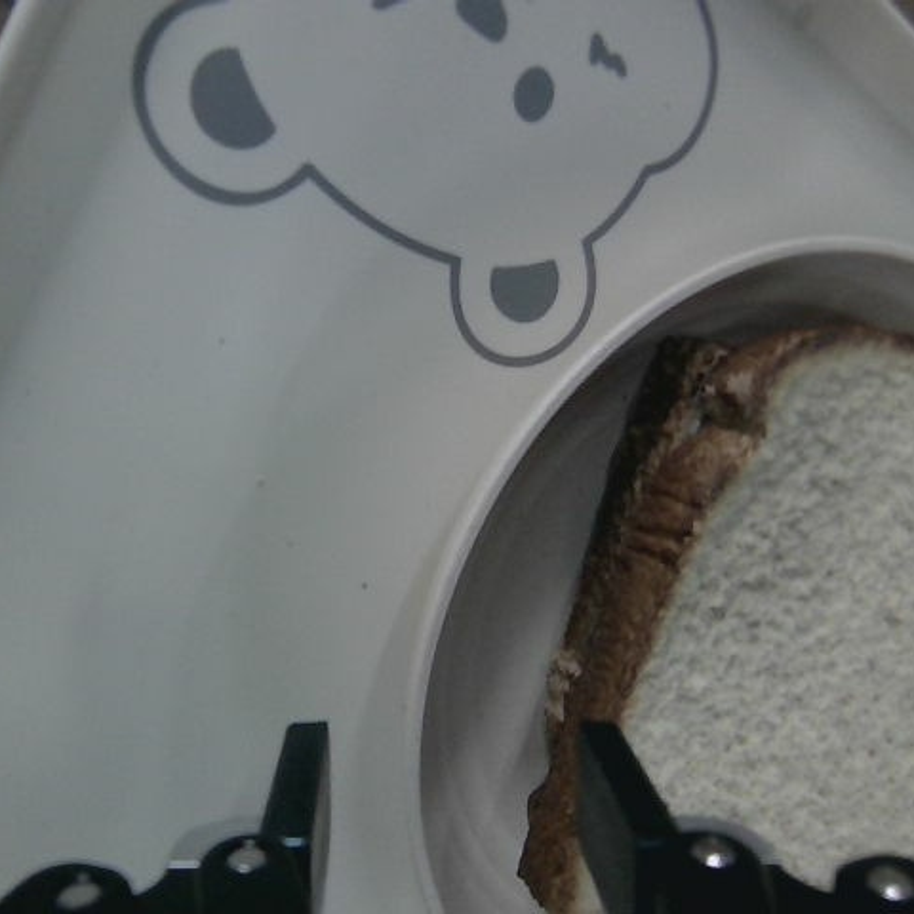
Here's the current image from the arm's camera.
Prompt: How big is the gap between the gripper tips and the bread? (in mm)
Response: 77

